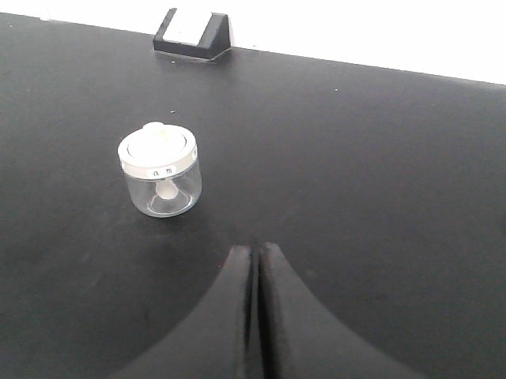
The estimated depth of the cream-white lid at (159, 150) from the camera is 0.401 meters.
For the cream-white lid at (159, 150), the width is 0.078 meters.
